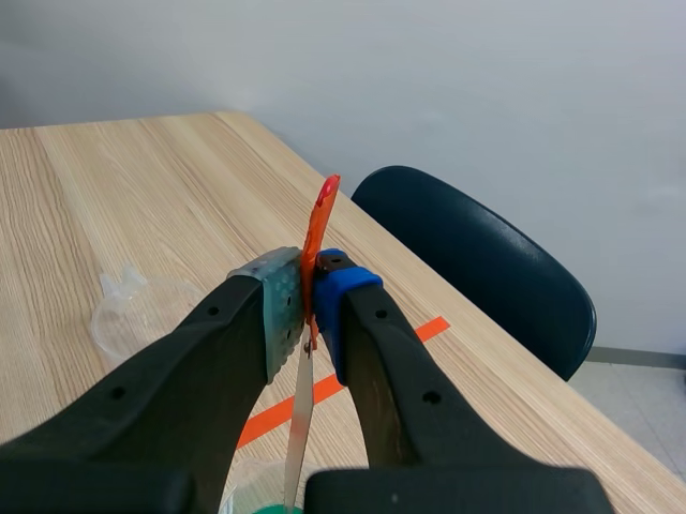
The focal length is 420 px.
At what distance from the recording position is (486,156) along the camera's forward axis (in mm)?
982

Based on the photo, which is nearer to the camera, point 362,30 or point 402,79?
point 362,30

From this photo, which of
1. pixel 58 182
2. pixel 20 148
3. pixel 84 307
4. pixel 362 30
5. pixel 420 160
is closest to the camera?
pixel 84 307

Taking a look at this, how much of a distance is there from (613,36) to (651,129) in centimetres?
25.0

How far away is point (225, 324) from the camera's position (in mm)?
84

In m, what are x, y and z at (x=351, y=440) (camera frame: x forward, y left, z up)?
(0.396, -0.001, -0.176)

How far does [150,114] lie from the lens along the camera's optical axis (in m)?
0.889

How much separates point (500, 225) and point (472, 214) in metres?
0.045

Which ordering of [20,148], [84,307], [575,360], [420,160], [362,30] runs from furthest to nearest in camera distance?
[420,160], [362,30], [20,148], [575,360], [84,307]

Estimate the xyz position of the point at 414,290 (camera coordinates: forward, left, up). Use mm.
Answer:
(576, -88, -49)

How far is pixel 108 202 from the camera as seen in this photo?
591 millimetres

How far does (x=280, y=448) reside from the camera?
376 millimetres

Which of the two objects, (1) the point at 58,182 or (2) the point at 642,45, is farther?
(2) the point at 642,45

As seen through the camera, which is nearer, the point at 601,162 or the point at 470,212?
the point at 470,212

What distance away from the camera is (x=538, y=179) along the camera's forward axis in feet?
3.348

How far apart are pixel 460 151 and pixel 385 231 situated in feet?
1.366

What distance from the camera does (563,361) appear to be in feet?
1.716

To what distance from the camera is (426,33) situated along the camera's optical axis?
0.812 m

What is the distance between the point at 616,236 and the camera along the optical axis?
1.133 m

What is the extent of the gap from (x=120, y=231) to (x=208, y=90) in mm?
445

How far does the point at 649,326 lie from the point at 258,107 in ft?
4.514

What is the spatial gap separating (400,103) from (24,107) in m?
0.792

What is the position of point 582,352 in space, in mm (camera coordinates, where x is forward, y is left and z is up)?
(513, -287, -121)
